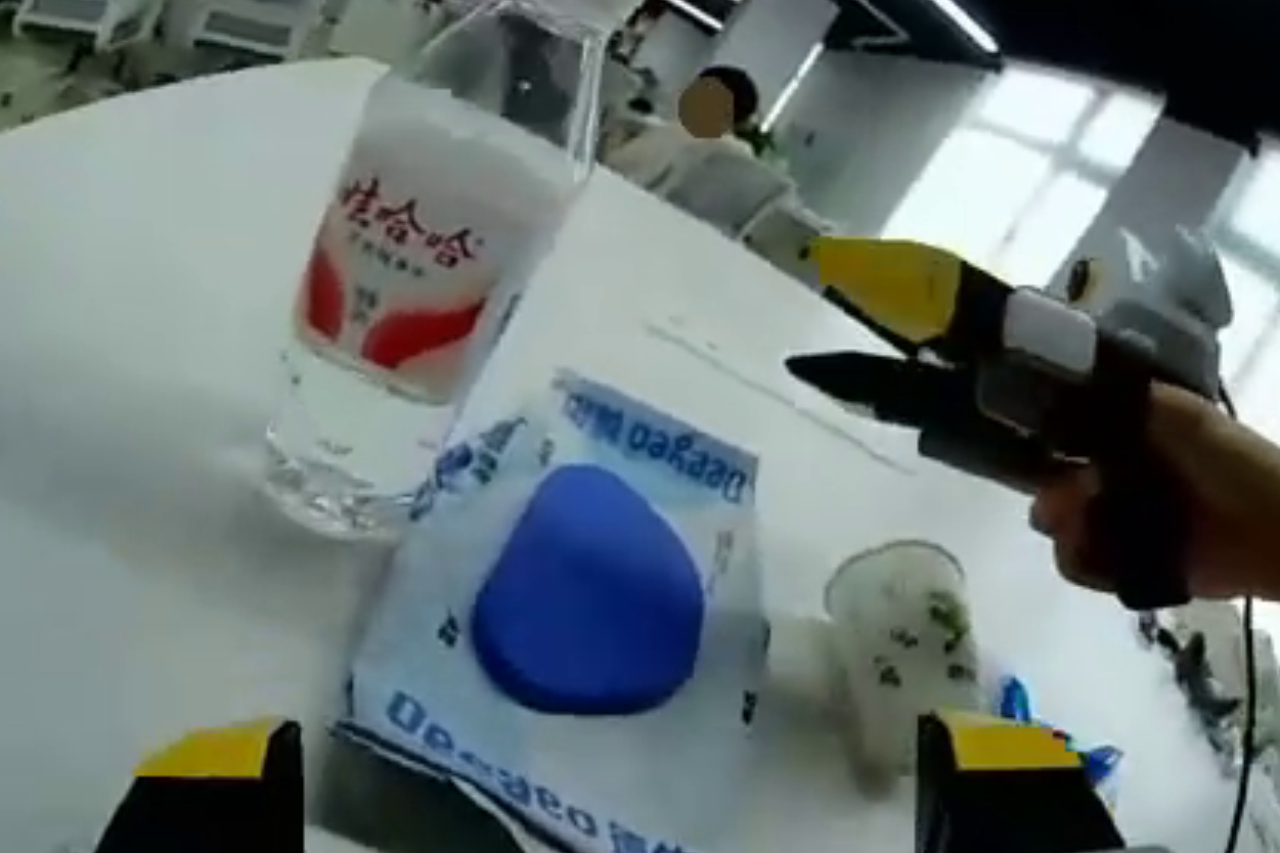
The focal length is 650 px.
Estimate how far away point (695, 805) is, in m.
0.175
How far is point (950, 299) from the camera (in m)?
0.170
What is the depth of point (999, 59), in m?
3.337
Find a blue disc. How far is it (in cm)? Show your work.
Location: (590, 602)
Endpoints: (501, 552), (694, 660)
Size in the image = sqrt((694 - 501)^2 + (660 - 552)^2) = 221 px
Actual size ≈ 7.3 cm
Depth = focal length * actual size / size in the image = 650 * 7.3 / 221 = 21.5 cm
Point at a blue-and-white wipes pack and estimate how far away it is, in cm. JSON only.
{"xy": [609, 799], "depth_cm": 15.9}
